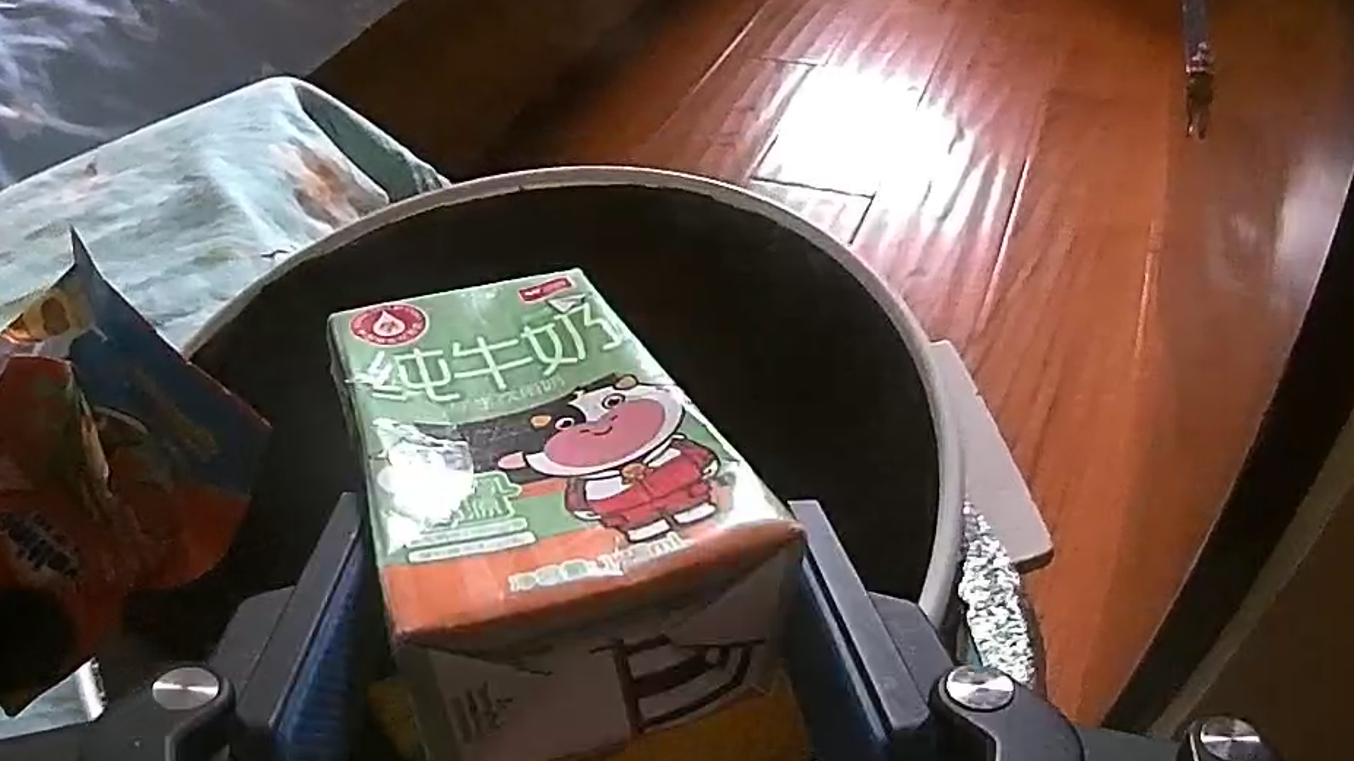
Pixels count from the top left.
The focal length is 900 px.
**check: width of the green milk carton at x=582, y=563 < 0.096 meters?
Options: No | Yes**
Yes

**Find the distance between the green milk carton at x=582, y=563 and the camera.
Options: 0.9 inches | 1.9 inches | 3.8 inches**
3.8 inches

